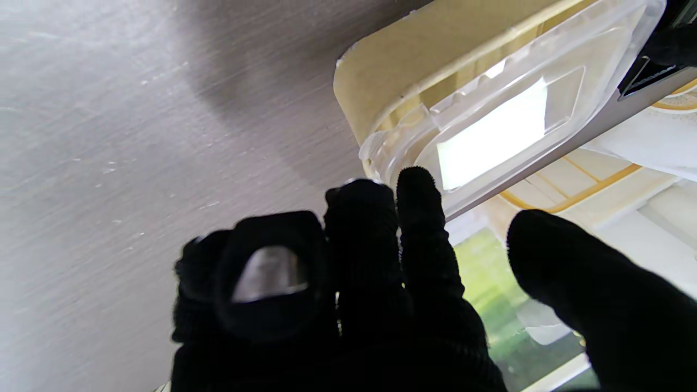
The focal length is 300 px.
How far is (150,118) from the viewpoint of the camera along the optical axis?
137 millimetres

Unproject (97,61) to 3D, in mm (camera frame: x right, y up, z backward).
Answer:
(-98, 50, -112)

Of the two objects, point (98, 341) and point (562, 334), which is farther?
point (562, 334)

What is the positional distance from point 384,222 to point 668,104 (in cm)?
60.0

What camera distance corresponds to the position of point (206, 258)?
3.31 inches

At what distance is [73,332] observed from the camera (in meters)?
0.24

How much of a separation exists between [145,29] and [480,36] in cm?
13.4

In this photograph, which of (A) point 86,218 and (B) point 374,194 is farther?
(A) point 86,218

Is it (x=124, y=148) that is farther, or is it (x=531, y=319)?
(x=531, y=319)

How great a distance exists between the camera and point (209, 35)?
121 millimetres

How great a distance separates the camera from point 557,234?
0.321 ft

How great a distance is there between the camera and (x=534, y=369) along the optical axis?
31.0 centimetres

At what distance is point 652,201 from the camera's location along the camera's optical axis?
0.38 metres

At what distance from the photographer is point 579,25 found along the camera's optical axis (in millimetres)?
131

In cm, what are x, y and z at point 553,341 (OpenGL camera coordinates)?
(21.3, -16.0, -31.8)

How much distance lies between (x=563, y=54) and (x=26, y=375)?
0.46m

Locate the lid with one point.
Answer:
[506,109]

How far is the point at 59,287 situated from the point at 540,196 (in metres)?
0.53
